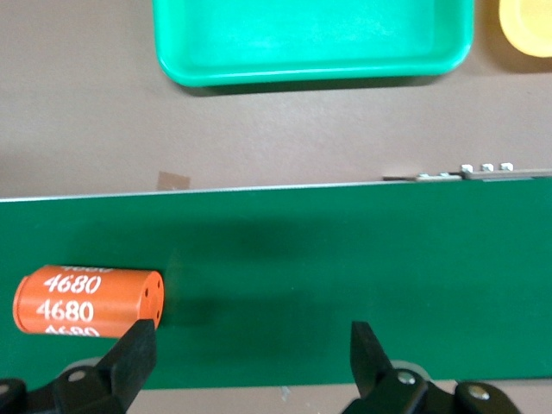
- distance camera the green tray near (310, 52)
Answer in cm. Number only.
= 28.6
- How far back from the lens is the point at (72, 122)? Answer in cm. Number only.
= 29.8
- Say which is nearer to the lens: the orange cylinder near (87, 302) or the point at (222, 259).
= orange cylinder near (87, 302)
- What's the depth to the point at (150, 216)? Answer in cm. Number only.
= 23.4
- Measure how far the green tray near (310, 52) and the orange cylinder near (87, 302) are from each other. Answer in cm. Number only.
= 25.4
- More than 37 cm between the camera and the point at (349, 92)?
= no
